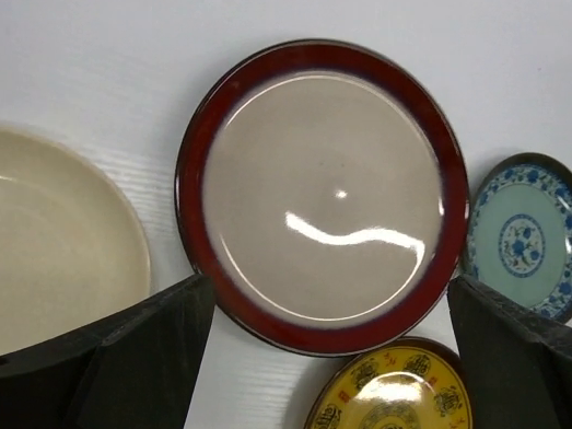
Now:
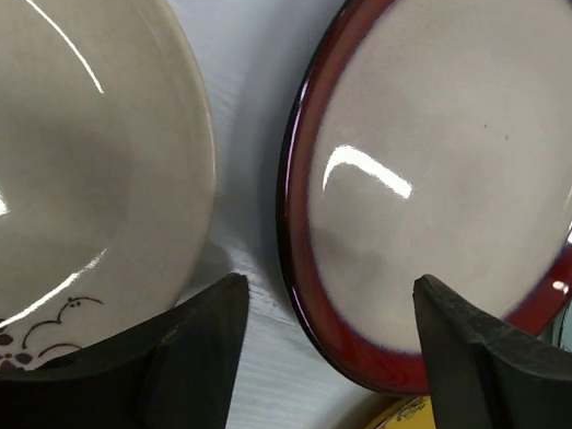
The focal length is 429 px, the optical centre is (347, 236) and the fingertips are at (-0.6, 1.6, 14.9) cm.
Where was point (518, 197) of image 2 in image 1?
[379, 199]
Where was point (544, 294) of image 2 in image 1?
[440, 262]
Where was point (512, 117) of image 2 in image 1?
[342, 153]
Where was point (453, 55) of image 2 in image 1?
[277, 133]
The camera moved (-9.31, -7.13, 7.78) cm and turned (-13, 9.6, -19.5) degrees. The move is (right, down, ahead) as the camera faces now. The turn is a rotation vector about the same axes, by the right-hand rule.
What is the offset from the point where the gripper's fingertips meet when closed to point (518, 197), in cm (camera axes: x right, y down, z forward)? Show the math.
In image 1: (379, 199)
Lens distortion: small
Without the rotation = (379, 199) rotated by (13, -9.6, 19.5) degrees = (336, 100)
Parallax in x = 336 - 518 = -182 px
Pixels from centre = 336 - 347 = -11 px
Depth = (focal length × move right - pixels from centre × move ahead) / parallax = (429 × (-9.31) - (-11) × 7.78) / (-182) = (-3993.99 - (-85.58)) / (-182) = -3908.41 / (-182) = 21.5 cm
Right of the camera = (x - centre x) × depth / focal length = (518 - 347) × 21.5 / 429 = 8.6 cm
Down from the camera = (y - centre y) × depth / focal length = (197 - 236) × 21.5 / 429 = -2.0 cm
From the fingertips = (right, down, depth) - fingertips = (8.6, -2.0, 21.5) - (-0.6, 1.6, 14.9) = (9.2, -3.6, 6.6) cm
Would closing now pinch that exact spot? no
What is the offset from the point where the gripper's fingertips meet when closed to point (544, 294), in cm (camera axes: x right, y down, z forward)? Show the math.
In image 1: (440, 262)
Lens distortion: small
Without the rotation = (440, 262) rotated by (13, -9.6, 19.5) degrees = (371, 183)
Parallax in x = 371 - 544 = -173 px
Pixels from centre = 371 - 347 = 24 px
Depth = (focal length × move right - pixels from centre × move ahead) / parallax = (429 × (-9.31) - 24 × 7.78) / (-173) = (-3993.99 - 186.72) / (-173) = -4180.71 / (-173) = 24.2 cm
Right of the camera = (x - centre x) × depth / focal length = (544 - 347) × 24.2 / 429 = 11.1 cm
Down from the camera = (y - centre y) × depth / focal length = (294 - 236) × 24.2 / 429 = 3.3 cm
From the fingertips = (right, down, depth) - fingertips = (11.1, 3.3, 24.2) - (-0.6, 1.6, 14.9) = (11.7, 1.7, 9.3) cm
Would closing now pinch that exact spot? no
